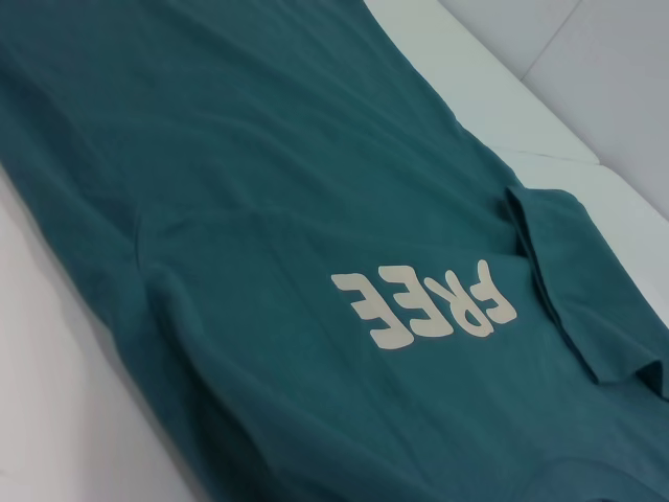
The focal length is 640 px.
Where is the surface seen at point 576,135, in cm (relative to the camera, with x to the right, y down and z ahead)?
(35.5, -17.1, 91.7)

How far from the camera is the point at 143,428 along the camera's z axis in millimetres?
233

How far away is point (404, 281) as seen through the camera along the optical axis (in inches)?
15.35

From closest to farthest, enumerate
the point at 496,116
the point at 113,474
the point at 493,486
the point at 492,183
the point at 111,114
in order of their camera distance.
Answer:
the point at 113,474, the point at 493,486, the point at 111,114, the point at 492,183, the point at 496,116

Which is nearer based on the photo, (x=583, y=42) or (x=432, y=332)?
(x=432, y=332)

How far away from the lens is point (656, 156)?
2.757 feet

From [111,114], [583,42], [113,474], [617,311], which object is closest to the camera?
[113,474]

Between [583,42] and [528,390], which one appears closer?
[528,390]

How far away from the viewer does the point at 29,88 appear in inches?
13.18

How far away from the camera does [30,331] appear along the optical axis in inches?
9.33

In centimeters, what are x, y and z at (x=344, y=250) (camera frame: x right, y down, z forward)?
(1.0, -0.3, 38.0)

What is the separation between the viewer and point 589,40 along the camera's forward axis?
0.899 m

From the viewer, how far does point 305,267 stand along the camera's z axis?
0.336m

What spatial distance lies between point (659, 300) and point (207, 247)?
471mm

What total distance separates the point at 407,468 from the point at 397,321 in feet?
0.313

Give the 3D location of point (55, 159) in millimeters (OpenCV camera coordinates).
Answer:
(-129, -45, 305)

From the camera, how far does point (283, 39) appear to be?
1.888 feet

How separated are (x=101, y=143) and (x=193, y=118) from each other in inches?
3.13

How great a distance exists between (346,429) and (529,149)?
55.2 cm

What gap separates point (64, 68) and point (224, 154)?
100 mm

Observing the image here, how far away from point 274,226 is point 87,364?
135 millimetres

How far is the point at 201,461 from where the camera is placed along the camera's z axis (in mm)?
230

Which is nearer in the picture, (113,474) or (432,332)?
(113,474)
